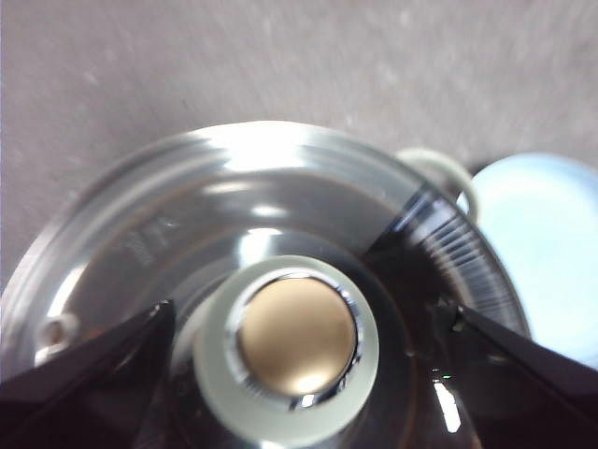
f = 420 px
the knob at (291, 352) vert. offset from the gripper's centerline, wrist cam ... Down 0.5 inches
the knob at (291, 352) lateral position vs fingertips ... Left 0.2 inches
